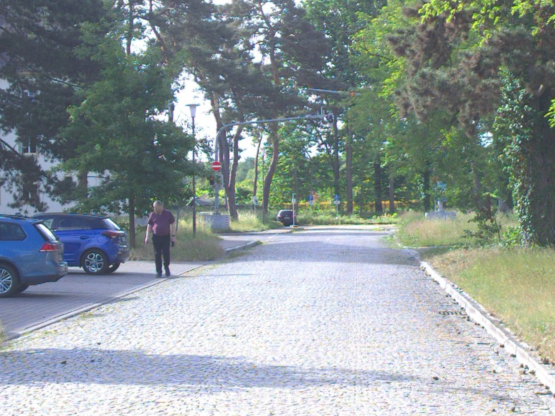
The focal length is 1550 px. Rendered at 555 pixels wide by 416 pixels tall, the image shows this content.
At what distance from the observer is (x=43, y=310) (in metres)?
24.7

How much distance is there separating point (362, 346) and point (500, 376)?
2.94 meters

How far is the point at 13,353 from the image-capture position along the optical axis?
56.0 ft

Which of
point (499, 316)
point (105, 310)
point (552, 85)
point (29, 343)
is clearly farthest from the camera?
point (552, 85)

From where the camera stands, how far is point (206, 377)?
14.1 metres

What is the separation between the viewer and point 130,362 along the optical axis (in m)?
15.6

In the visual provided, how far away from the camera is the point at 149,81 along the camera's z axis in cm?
4919

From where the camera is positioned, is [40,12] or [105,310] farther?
[40,12]

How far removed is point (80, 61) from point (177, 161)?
30.9 feet

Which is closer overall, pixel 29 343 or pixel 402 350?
pixel 402 350

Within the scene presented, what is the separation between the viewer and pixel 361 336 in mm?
18329

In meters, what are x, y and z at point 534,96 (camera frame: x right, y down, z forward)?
(5.68, -2.46, 34.20)

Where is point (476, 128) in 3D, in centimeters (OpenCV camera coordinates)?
(506, -201, 3943)

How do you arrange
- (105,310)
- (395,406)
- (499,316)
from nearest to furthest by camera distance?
(395,406) → (499,316) → (105,310)

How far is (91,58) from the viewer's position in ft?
191

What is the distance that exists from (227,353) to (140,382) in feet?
9.43

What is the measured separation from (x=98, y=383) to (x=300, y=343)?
13.8 feet

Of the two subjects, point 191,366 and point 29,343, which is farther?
point 29,343

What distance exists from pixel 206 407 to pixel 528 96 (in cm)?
2382

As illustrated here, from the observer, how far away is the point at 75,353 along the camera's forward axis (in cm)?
1677

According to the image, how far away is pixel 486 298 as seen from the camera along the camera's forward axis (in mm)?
24455

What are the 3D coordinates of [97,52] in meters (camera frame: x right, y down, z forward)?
(-5.80, -4.99, 50.34)

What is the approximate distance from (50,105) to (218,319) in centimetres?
3638
